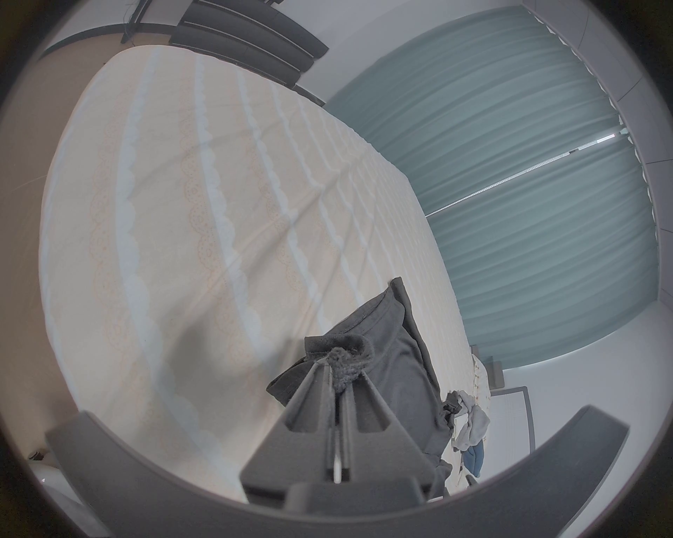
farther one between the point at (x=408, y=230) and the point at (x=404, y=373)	the point at (x=408, y=230)
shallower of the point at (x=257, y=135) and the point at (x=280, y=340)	the point at (x=280, y=340)
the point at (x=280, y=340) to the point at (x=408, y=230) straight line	562 millimetres
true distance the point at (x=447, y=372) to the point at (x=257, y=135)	765 millimetres
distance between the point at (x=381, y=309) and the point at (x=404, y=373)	124 millimetres
